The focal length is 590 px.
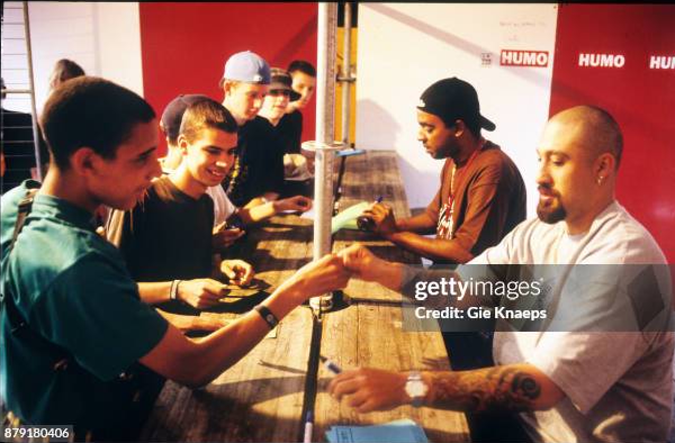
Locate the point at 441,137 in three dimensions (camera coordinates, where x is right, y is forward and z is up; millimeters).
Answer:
(425, 2427, 342)

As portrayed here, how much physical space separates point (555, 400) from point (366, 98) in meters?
2.08

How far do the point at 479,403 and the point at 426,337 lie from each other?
30 cm

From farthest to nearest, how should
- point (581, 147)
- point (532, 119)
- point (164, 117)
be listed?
point (532, 119) > point (164, 117) > point (581, 147)

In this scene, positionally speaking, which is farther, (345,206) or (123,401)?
(345,206)

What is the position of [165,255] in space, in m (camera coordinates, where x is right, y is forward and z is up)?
(-0.57, 1.97, -0.11)

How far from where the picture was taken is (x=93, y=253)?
47.9 inches

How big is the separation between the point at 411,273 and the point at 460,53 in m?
1.28

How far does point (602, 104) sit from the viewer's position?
2.64m

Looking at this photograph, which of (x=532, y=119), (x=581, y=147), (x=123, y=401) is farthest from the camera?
(x=532, y=119)

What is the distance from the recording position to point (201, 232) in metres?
2.12

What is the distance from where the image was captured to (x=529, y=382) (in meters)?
1.49

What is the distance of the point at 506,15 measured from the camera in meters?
2.23

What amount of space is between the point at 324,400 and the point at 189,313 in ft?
2.33

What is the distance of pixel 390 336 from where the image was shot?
5.80 ft

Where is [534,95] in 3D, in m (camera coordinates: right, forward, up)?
(0.90, 2.71, 0.58)

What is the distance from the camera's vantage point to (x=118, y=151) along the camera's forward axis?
1.36 m

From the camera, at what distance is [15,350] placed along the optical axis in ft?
4.21

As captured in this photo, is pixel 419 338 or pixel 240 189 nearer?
pixel 419 338

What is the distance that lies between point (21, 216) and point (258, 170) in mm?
1608

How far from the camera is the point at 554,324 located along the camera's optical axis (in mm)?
1658

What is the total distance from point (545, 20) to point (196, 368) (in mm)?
2117

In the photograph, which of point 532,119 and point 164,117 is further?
point 532,119
